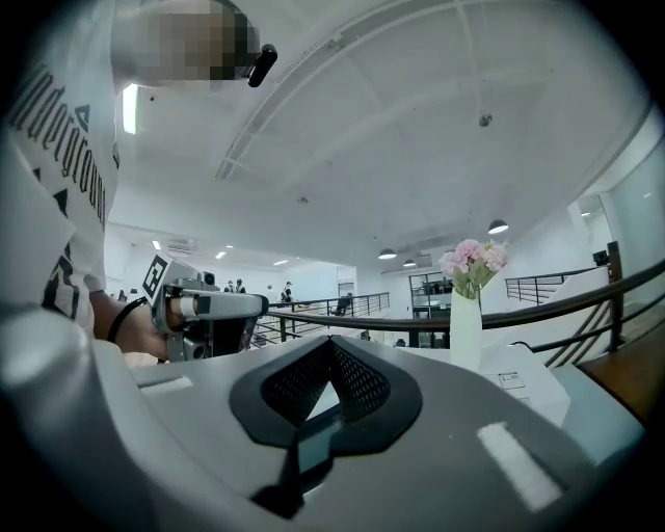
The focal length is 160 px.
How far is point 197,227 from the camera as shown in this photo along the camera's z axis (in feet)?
7.483

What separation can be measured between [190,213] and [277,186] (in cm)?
186.6

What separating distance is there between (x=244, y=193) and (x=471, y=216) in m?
6.704

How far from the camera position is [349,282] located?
6.095 m

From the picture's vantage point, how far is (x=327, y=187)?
3.431 m

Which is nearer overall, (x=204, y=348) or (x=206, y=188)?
(x=204, y=348)

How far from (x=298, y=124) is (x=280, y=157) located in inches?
29.63

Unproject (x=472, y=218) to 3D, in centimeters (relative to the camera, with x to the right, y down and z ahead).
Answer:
(490.4, -150.0, 439.1)

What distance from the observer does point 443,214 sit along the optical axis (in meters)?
4.384

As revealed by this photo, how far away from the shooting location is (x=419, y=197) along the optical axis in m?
3.754

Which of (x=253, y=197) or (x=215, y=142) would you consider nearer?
(x=215, y=142)

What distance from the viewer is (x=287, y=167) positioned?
2.737 meters

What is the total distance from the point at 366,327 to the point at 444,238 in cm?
653.4

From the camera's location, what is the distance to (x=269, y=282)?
22.665ft

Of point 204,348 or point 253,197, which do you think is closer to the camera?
point 204,348

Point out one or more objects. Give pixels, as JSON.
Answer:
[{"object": "microwave", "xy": [520, 379]}]

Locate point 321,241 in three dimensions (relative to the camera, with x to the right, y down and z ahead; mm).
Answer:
(-333, -561, 4456)

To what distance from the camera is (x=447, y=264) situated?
0.989 ft
